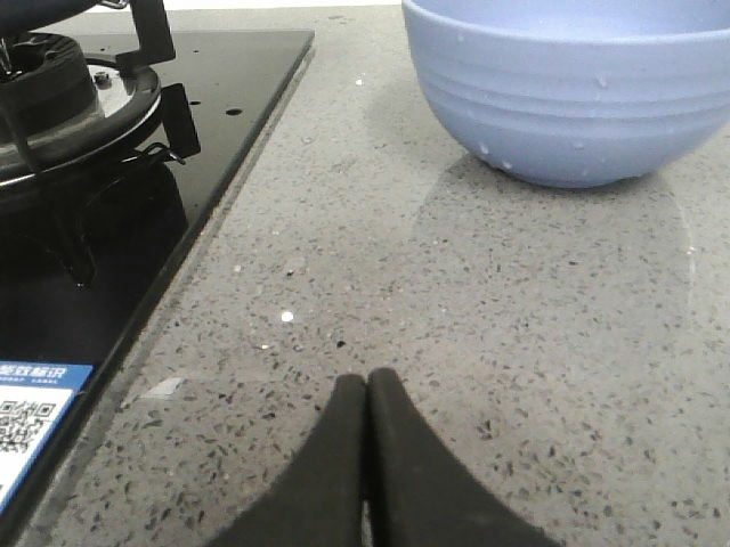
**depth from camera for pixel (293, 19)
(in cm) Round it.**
Roughly 49 centimeters.

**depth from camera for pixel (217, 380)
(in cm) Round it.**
Roughly 17 centimeters.

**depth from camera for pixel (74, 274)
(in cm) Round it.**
Roughly 20 centimeters.

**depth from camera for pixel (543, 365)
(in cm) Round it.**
Roughly 16 centimeters.

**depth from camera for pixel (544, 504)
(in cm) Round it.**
Roughly 13 centimeters.

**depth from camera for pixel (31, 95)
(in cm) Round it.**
Roughly 27 centimeters.

